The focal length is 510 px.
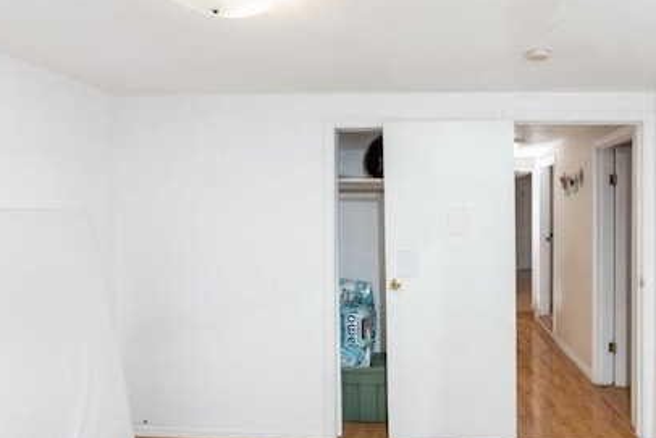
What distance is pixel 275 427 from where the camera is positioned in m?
3.28

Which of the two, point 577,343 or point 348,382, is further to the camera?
point 577,343

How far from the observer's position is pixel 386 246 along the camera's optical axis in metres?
3.12

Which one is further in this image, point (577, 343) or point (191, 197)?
point (577, 343)

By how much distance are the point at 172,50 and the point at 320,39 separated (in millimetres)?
728

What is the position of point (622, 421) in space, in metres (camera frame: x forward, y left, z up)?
(3.23, -2.02, -1.39)

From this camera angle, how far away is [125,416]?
2841 millimetres

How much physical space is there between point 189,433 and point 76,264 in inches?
52.2

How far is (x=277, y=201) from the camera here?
3296mm

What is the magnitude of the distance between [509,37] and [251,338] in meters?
2.31

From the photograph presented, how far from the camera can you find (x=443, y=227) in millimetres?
3063

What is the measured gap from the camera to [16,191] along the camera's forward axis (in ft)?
8.97

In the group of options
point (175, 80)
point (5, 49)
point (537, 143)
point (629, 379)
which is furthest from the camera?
point (537, 143)

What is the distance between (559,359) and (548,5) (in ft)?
13.1

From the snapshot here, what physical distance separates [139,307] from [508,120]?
8.59ft

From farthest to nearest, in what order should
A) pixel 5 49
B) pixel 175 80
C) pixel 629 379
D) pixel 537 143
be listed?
pixel 537 143
pixel 629 379
pixel 175 80
pixel 5 49

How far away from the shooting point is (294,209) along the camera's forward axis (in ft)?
10.7

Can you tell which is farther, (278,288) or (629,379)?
(629,379)

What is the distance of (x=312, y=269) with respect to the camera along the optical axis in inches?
128

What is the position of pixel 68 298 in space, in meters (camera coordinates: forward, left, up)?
(2.74, 1.27, -0.40)

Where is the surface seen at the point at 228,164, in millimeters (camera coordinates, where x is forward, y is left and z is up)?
(3356, 609, 344)

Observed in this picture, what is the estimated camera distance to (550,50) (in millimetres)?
2248

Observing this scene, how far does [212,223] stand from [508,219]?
73.0 inches
